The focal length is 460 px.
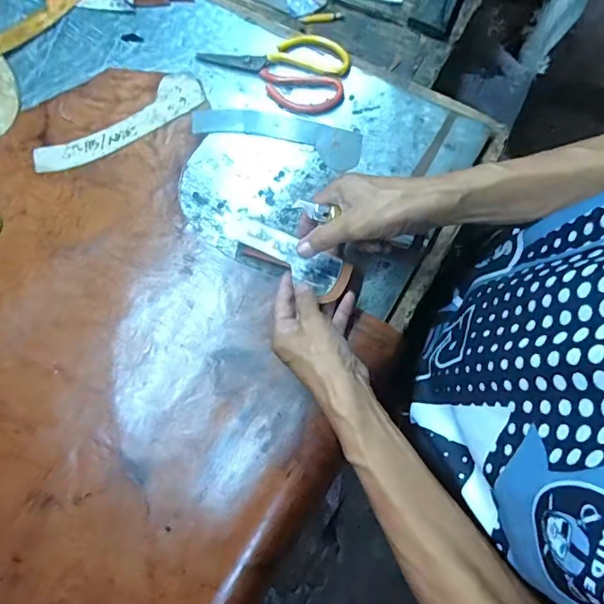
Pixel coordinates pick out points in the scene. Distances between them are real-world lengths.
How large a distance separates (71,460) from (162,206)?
27.9 cm

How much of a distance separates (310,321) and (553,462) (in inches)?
8.35

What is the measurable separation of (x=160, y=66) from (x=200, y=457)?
1.519 ft

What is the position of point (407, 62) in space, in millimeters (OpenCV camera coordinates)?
(136, -310, 600)

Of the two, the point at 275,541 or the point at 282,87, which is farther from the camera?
the point at 282,87

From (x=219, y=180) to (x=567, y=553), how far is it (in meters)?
0.46

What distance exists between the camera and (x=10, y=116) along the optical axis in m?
0.55

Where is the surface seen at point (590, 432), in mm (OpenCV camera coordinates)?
(156, 71, 251)

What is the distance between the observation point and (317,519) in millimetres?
1246

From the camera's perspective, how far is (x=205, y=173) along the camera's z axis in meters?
0.53

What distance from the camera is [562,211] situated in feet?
1.21

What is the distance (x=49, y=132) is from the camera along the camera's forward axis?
541 millimetres

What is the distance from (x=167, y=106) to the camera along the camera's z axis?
1.802 ft

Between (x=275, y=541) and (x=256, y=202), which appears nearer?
(x=275, y=541)

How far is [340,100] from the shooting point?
1.810 feet

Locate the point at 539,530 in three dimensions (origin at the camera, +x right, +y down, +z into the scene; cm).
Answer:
(13.0, 12.6, 25.5)

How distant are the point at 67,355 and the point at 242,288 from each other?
0.19 meters

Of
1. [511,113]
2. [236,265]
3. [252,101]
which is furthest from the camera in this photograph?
[511,113]

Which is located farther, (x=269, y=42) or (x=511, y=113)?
(x=511, y=113)

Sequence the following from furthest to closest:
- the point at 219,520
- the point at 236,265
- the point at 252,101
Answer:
the point at 252,101 → the point at 236,265 → the point at 219,520

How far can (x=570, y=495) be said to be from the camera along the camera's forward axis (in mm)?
236

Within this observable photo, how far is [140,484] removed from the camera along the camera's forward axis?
446mm

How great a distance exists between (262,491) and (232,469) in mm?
35
